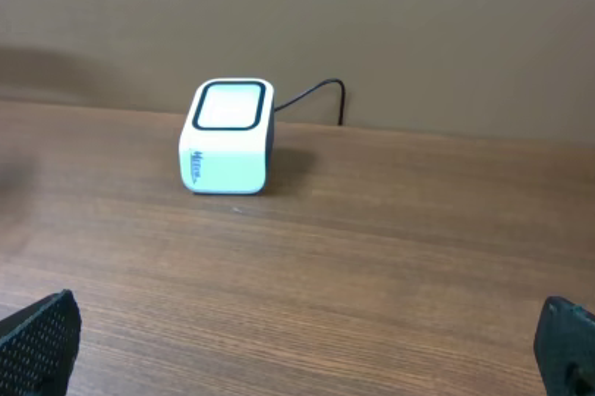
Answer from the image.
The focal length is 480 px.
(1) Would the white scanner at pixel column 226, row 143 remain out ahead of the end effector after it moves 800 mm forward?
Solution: no
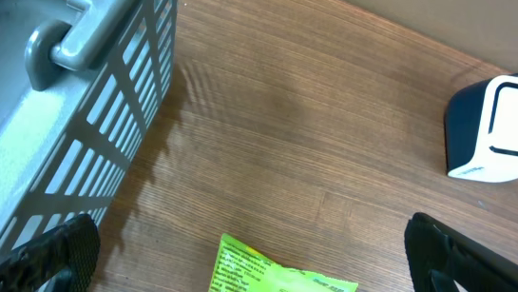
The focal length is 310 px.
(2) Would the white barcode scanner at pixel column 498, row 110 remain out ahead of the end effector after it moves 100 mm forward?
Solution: yes
